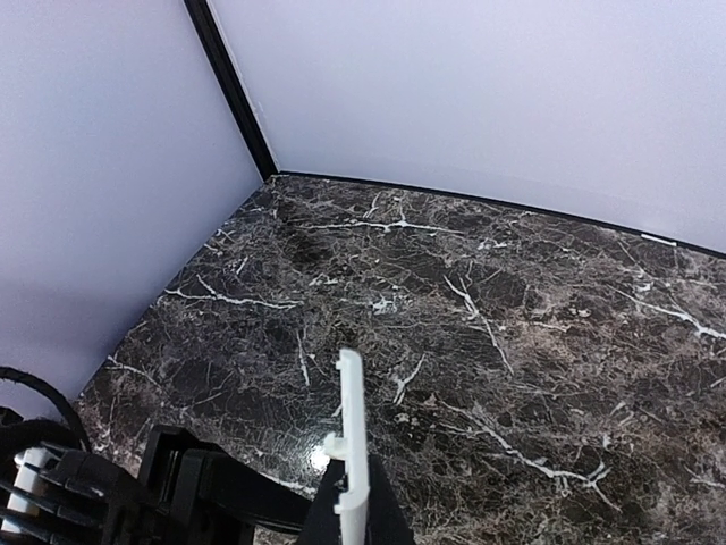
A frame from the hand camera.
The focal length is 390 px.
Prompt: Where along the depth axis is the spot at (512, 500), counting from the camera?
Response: Roughly 76 millimeters.

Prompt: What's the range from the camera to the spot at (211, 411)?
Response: Its depth is about 460 millimeters.

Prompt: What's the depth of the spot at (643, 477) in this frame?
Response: The spot at (643, 477) sits about 276 millimeters away.

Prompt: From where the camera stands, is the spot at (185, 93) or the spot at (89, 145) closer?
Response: Pretty sure it's the spot at (89, 145).

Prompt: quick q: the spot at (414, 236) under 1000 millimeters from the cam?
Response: Yep.

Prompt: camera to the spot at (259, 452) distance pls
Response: Depth: 409 millimeters.

